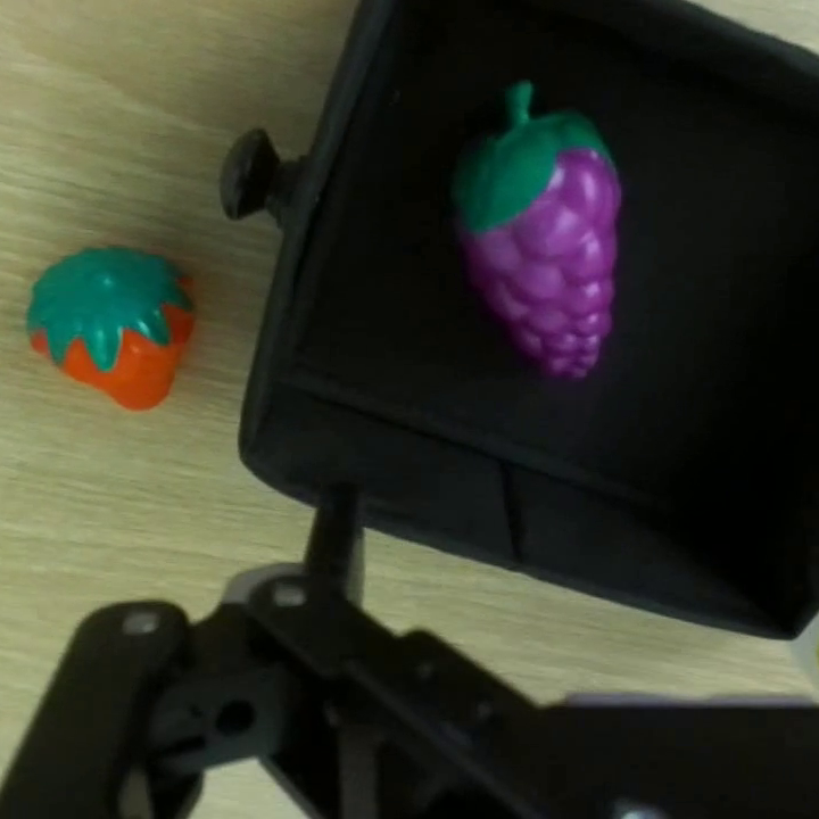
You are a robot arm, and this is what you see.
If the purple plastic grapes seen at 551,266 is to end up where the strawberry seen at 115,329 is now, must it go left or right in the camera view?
left

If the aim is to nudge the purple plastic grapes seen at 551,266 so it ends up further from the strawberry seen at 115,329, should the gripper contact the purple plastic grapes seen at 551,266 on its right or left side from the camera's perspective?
left

